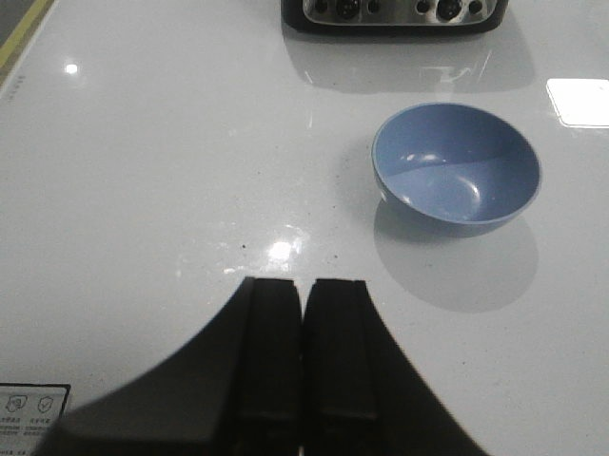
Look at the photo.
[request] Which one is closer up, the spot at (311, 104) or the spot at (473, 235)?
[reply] the spot at (473, 235)
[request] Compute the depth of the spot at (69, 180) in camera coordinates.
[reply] approximately 44.0 cm
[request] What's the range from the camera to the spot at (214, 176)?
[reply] approximately 44.3 cm
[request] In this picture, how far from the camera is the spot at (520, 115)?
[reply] approximately 49.4 cm
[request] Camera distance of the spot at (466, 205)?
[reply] approximately 42.2 cm
